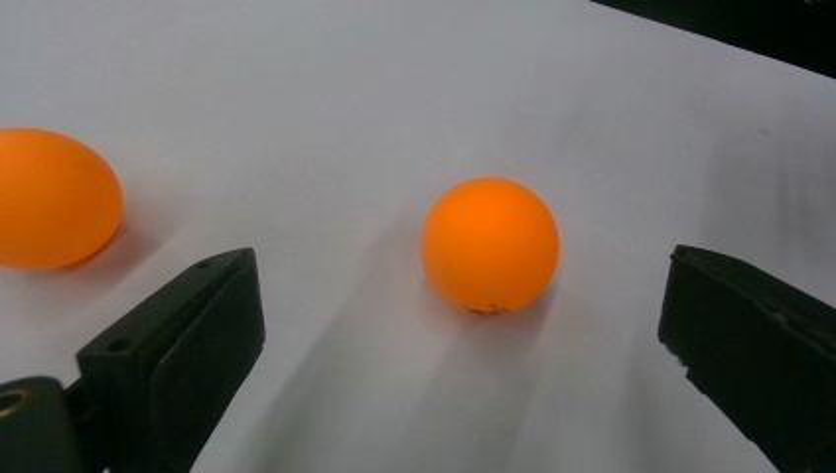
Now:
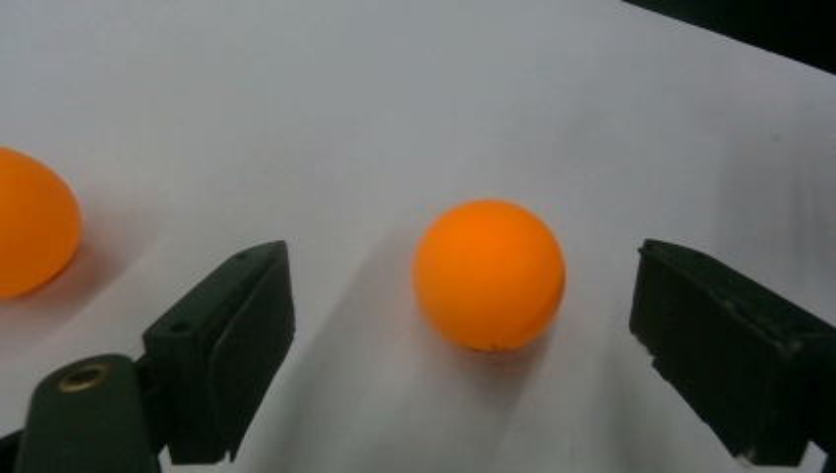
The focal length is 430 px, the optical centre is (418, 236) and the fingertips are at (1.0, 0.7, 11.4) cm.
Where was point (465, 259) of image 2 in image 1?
[468, 228]
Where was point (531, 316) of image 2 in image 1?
[529, 281]
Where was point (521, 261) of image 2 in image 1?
[518, 229]
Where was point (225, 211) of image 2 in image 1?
[247, 197]
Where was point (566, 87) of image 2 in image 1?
[563, 87]
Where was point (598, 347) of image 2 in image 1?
[605, 329]
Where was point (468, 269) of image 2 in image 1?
[470, 236]
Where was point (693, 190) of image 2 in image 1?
[684, 179]
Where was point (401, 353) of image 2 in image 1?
[410, 324]
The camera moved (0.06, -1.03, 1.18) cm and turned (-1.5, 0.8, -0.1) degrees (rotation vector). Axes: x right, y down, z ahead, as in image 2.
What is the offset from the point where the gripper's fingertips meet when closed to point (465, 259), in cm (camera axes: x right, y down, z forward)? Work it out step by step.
Match in image 1: (468, 228)
Lens distortion: small
Corrected for the turn = (468, 228) rotated by (1.5, -0.8, 0.1) degrees = (462, 217)
Shift in y = 217 - 259 = -42 px
Pixels from centre = 217 - 236 = -19 px
Depth = (focal length · move down - pixels from centre · move ahead) / shift = (430 · (-1.03) - (-19) · 1.18) / (-42) = (-442.9 - (-22.42)) / (-42) = -420.48 / (-42) = 10.0 cm
Right of the camera = (x - centre x) · depth / focal length = (465 - 418) · 10.0 / 430 = 1.1 cm
Down from the camera = (y - centre y) · depth / focal length = (259 - 236) · 10.0 / 430 = 0.5 cm
Offset = (right, down, depth) - fingertips = (1.1, 0.5, 10.0) - (1.0, 0.7, 11.4) = (0.1, -0.2, -1.4) cm
Would the fingertips close on that exact spot? yes
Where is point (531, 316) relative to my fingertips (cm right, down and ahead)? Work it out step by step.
Match in image 1: (529, 281)
Lens distortion: small
Corrected for the turn = (529, 281) rotated by (1.5, -0.8, 0.1) degrees = (522, 270)
Shift in y = 270 - 316 = -46 px
Pixels from centre = 270 - 236 = 34 px
Depth = (focal length · move down - pixels from centre · move ahead) / shift = (430 · (-1.03) - 34 · 1.18) / (-46) = (-442.9 - 40.12) / (-46) = -483.02 / (-46) = 10.5 cm
Right of the camera = (x - centre x) · depth / focal length = (531 - 418) · 10.5 / 430 = 2.8 cm
Down from the camera = (y - centre y) · depth / focal length = (316 - 236) · 10.5 / 430 = 2.0 cm
Offset = (right, down, depth) - fingertips = (2.8, 2.0, 10.5) - (1.0, 0.7, 11.4) = (1.8, 1.3, -0.9) cm
Would the fingertips close on that exact spot? yes
